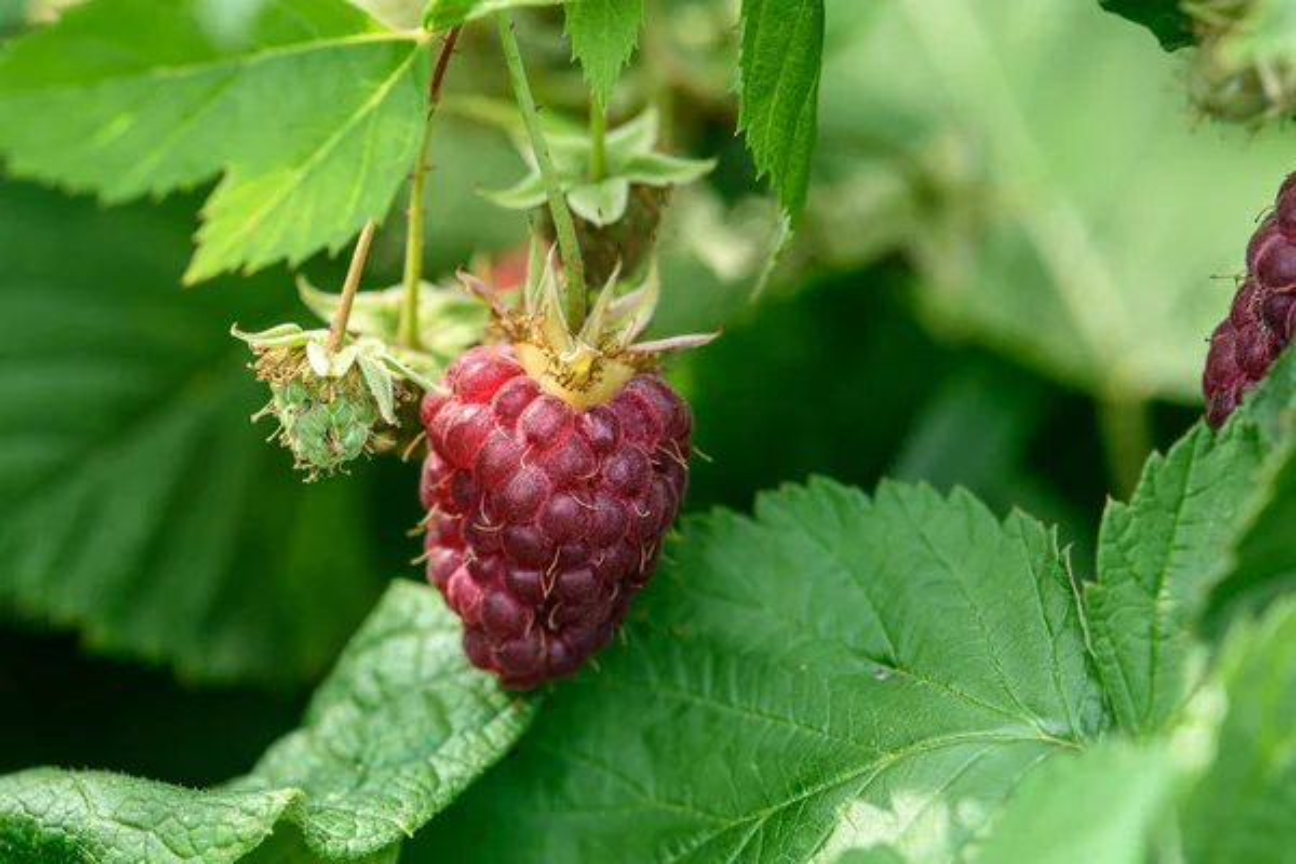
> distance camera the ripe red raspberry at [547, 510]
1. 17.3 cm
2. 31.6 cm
1
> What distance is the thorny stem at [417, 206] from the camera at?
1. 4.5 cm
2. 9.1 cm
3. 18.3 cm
3
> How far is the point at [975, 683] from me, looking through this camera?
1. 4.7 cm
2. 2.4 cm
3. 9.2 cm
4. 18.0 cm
4
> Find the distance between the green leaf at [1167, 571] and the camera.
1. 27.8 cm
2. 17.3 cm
2
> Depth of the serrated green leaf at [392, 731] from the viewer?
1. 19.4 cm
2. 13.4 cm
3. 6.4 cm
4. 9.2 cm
1
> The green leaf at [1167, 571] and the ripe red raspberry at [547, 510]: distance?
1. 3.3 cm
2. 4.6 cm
2
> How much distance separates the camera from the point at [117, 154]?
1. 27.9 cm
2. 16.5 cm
2
